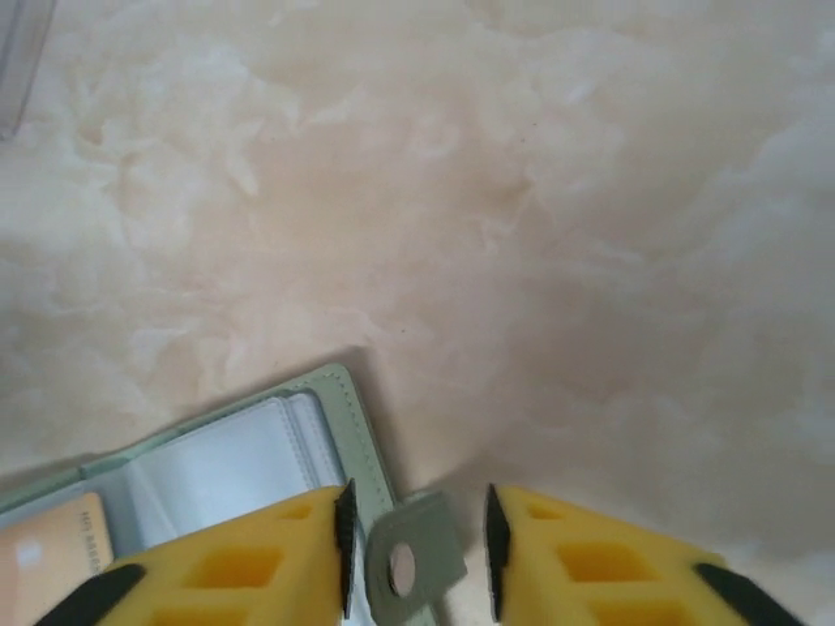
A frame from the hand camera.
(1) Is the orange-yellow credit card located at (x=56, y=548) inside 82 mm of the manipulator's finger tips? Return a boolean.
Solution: false
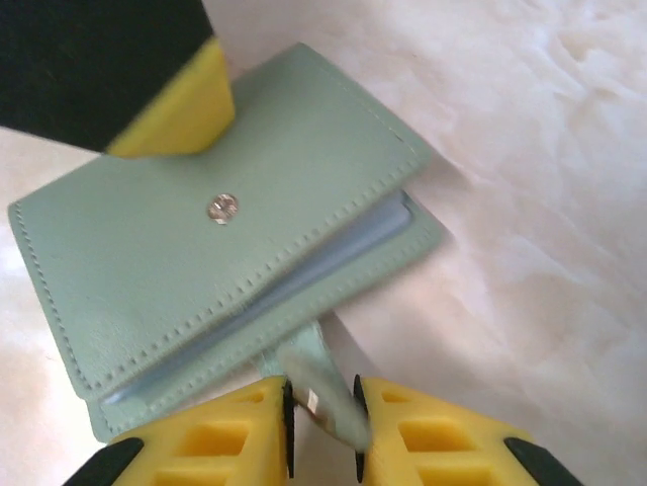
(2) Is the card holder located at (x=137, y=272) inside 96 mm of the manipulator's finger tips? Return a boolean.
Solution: true
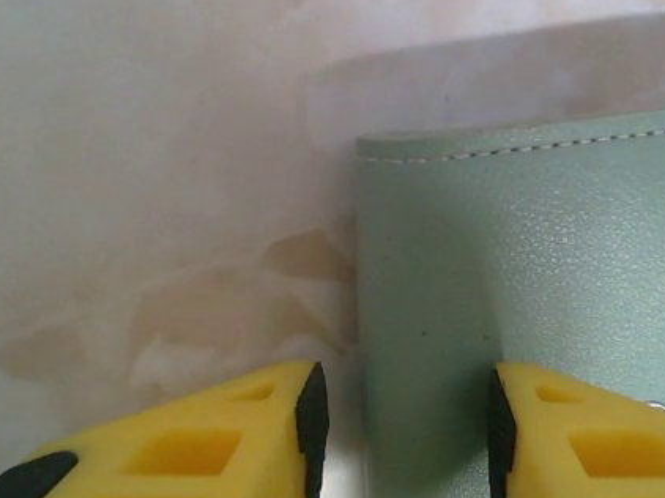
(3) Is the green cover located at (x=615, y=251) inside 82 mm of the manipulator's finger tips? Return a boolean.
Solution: true
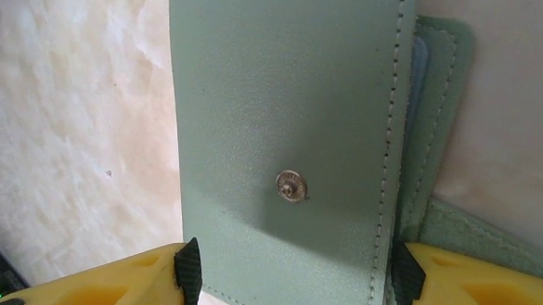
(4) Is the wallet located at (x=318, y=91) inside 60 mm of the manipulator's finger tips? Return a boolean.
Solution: true
